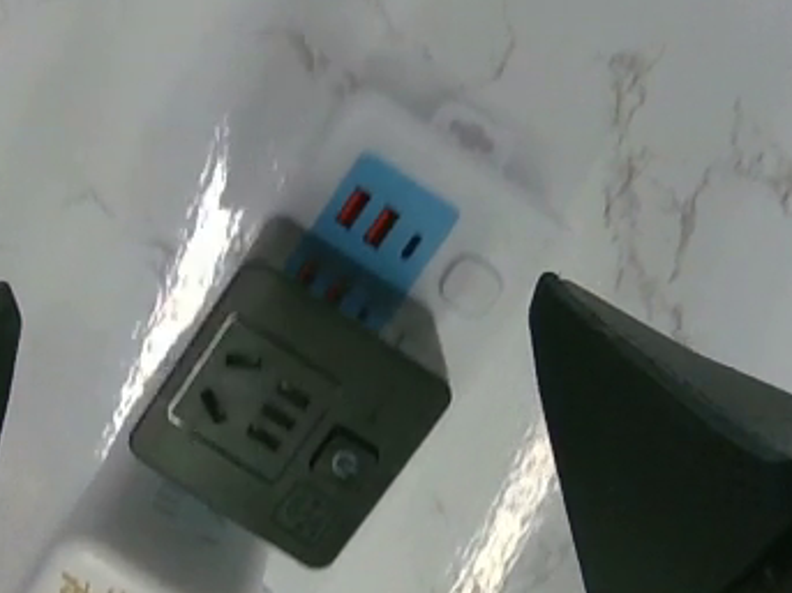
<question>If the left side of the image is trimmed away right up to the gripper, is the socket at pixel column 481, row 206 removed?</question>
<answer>no</answer>
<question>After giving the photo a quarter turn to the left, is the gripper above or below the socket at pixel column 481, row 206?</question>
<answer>below</answer>
